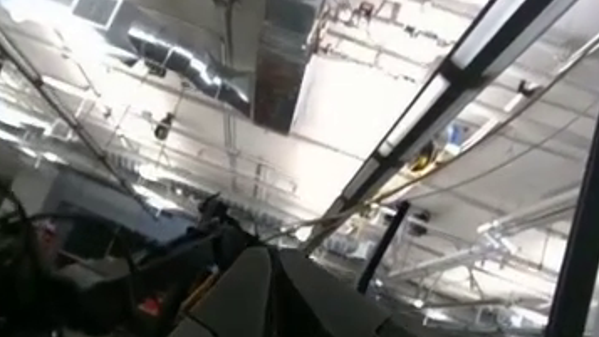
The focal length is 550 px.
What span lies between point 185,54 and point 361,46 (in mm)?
1185

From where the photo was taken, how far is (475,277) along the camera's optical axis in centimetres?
478.1

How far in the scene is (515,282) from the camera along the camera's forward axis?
4.671 metres

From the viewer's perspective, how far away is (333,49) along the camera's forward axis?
3.335 m

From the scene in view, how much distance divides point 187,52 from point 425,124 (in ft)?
5.537

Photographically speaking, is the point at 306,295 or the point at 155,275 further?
the point at 155,275

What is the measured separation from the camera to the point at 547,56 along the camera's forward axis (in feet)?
9.051

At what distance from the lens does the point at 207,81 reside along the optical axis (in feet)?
12.178

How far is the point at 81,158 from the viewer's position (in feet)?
16.673

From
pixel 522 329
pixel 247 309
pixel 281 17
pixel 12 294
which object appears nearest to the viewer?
pixel 247 309

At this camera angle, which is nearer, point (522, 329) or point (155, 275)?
point (155, 275)

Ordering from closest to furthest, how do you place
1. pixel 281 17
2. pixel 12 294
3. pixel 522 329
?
pixel 12 294 < pixel 281 17 < pixel 522 329

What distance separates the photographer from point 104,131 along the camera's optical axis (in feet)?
16.743

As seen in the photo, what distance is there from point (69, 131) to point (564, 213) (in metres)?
4.178

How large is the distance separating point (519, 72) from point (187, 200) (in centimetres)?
327.6

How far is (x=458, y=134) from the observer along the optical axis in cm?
352.8

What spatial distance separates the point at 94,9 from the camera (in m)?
3.486

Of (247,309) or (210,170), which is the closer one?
(247,309)

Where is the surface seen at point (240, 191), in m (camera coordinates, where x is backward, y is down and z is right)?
(-5.329, 0.232, -0.593)

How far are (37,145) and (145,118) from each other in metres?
1.082

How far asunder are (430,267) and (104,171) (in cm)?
311.8

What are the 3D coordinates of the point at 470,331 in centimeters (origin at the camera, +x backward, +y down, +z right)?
(-477.3, 137.1, 141.3)

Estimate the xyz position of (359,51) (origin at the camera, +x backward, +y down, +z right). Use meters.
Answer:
(-3.269, -0.686, 0.338)
